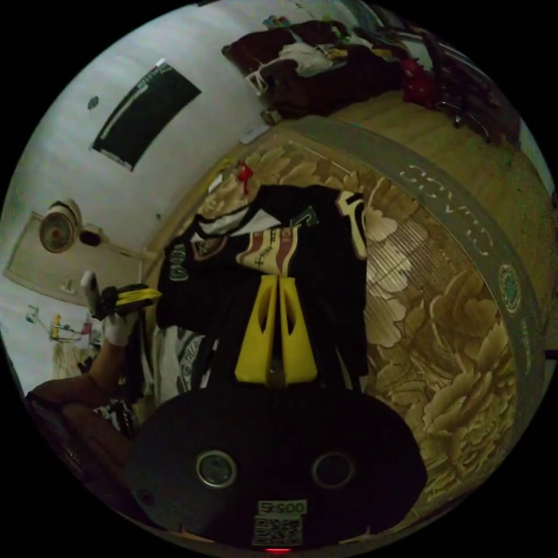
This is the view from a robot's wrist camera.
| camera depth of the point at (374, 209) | 0.214 m. |
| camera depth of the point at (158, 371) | 0.383 m. |
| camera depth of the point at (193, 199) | 1.629 m. |
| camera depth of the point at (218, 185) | 0.441 m. |
